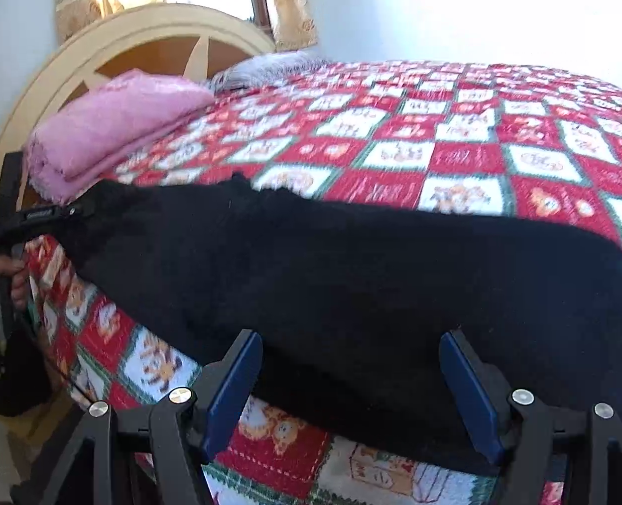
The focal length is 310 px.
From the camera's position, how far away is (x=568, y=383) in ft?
0.30

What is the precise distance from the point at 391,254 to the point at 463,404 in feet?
0.36

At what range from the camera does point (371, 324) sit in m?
0.15

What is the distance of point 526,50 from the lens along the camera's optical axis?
140.0 centimetres

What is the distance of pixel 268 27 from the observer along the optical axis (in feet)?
4.96

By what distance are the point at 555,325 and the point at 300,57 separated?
1558 mm

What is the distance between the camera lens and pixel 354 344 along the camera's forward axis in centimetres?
14.6

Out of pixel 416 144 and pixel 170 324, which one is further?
pixel 416 144

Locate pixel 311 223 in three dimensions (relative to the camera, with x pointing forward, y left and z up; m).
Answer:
(0.217, 0.000, 0.021)

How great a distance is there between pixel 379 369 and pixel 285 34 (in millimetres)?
2011

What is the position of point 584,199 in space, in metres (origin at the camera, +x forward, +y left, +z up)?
(0.187, -0.239, 0.048)

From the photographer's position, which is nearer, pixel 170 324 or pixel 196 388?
pixel 196 388

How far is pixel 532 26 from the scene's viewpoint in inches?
49.47

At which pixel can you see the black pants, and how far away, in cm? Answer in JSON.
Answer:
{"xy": [346, 289], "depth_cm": 16.9}

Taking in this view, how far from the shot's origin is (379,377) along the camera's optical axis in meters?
0.13

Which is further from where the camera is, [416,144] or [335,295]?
[416,144]

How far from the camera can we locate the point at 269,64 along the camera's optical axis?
1.19 meters

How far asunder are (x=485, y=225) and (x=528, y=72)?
3.756ft
